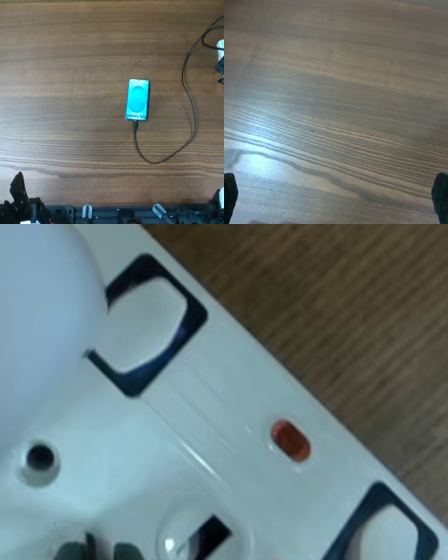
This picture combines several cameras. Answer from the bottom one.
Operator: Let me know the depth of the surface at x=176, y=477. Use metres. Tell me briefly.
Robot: I'd estimate 0.101 m.
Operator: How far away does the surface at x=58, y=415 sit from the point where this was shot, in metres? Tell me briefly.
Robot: Depth: 0.095 m.
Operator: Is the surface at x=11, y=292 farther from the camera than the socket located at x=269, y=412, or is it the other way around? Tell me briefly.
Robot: The socket located at x=269, y=412, I'd say.
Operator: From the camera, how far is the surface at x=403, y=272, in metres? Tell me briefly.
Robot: The surface at x=403, y=272 sits about 0.134 m away.
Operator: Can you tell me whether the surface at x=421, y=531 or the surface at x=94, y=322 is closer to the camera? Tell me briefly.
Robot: The surface at x=94, y=322 is the nearer one.
